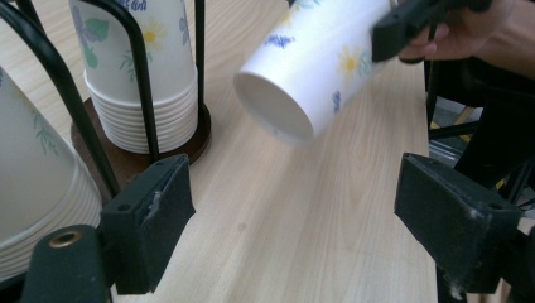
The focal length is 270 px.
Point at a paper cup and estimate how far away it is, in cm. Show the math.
Position in the image: (305, 72)
Opposite edges: (279, 23), (357, 89)
Size in the image = sqrt((357 - 279)**2 + (89 - 23)**2) = 102 px
True size ~ 5.3 cm
Depth = focal length * true size / size in the image = 270 * 5.3 / 102 = 14.0 cm
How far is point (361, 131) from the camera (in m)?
0.292
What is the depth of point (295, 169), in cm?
24.4
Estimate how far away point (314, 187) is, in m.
0.236
